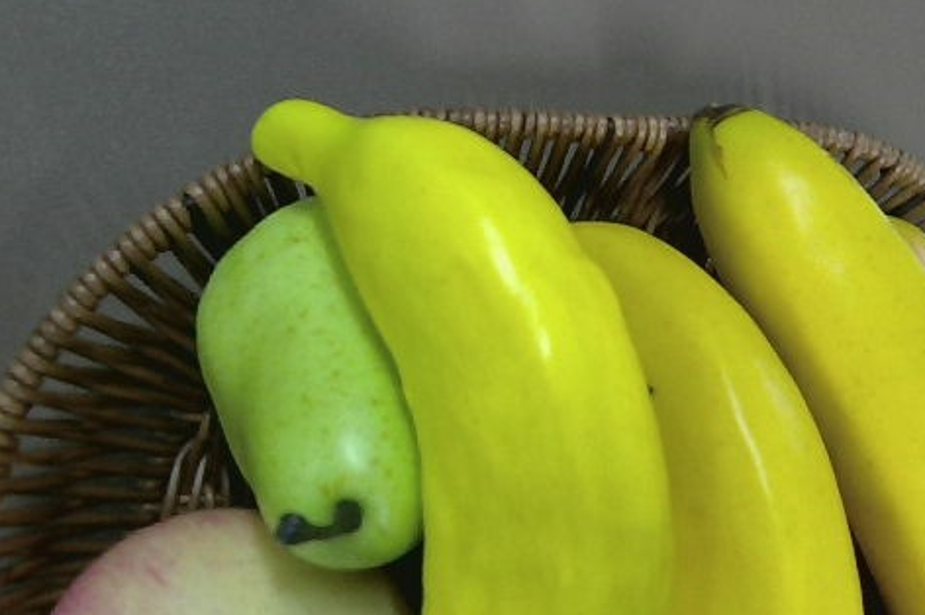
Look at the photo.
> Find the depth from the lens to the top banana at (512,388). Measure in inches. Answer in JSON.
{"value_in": 5.4}
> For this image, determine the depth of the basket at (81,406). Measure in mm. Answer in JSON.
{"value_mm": 198}
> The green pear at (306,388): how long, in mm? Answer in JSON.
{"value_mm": 67}
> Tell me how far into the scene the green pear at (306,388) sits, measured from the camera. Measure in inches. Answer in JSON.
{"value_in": 6.2}
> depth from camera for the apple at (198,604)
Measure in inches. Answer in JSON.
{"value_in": 6.5}
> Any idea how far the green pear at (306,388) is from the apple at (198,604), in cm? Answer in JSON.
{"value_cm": 4.6}
